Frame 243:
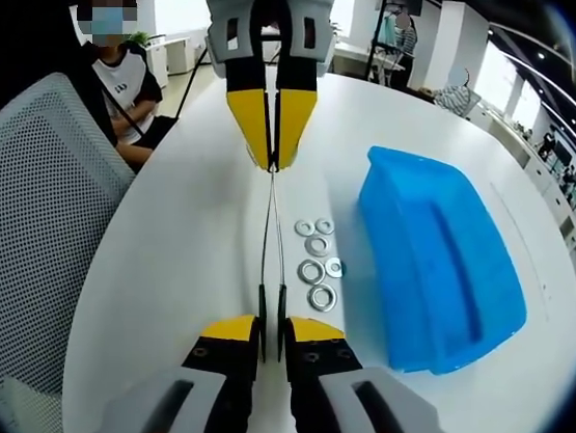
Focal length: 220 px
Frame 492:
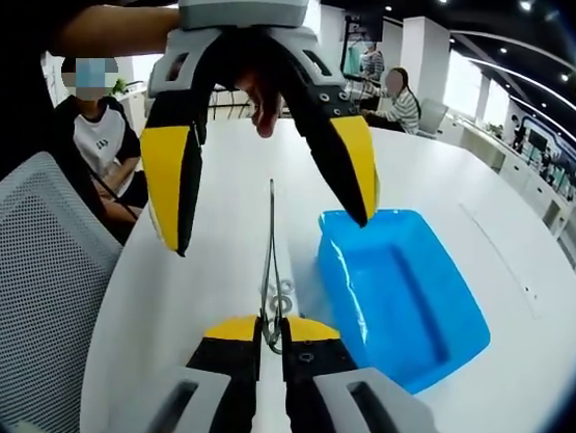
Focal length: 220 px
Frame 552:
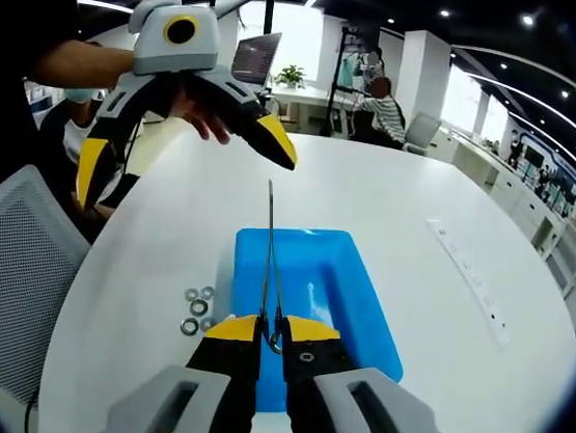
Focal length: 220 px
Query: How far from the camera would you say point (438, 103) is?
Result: around 3025 mm
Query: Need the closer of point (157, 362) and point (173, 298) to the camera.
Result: point (157, 362)
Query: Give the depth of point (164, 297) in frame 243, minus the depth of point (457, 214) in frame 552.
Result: -313 mm
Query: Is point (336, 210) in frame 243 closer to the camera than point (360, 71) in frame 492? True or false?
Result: true
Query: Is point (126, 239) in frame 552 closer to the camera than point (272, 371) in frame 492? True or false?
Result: false
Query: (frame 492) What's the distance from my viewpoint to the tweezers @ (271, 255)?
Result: around 223 mm
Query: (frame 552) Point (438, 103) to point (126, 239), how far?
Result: around 4710 mm
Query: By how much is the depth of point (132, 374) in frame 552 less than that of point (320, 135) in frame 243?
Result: 154 mm
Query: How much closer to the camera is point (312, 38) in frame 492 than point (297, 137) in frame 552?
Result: 562 mm
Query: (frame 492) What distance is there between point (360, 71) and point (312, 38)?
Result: around 1871 mm
